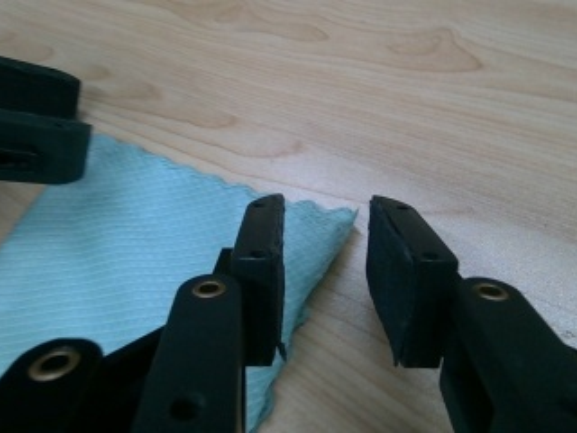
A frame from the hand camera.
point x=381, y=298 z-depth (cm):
8.8
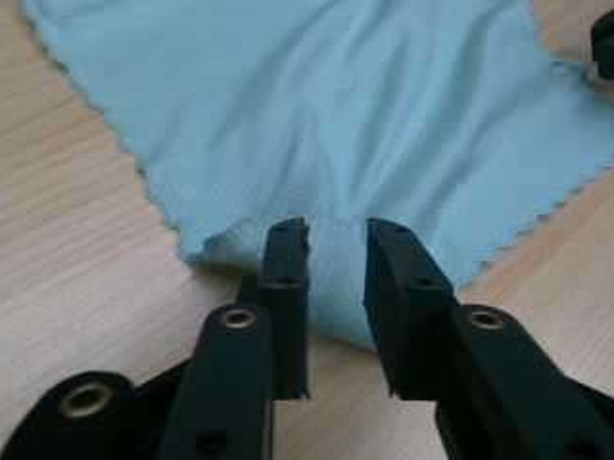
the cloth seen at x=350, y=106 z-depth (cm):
19.5
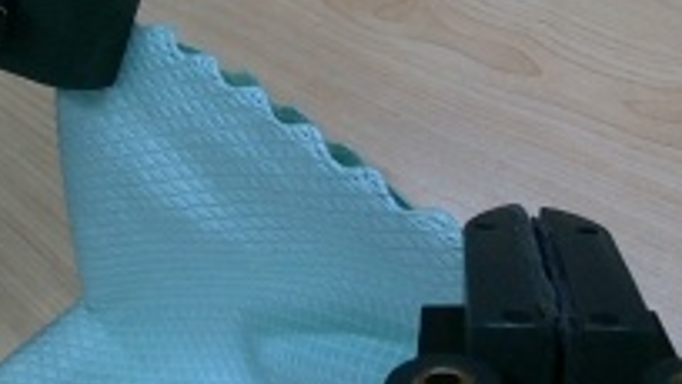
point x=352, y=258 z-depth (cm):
11.8
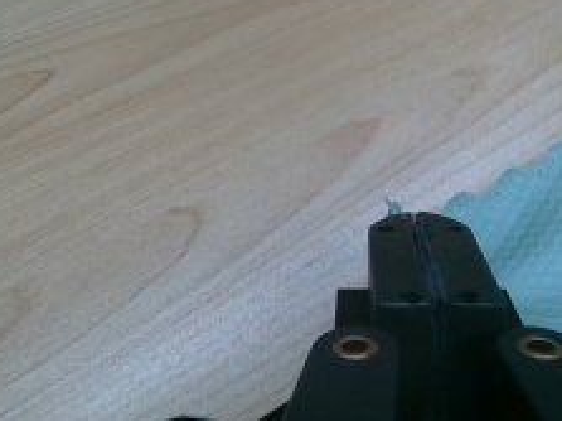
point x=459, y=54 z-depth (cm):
15.3
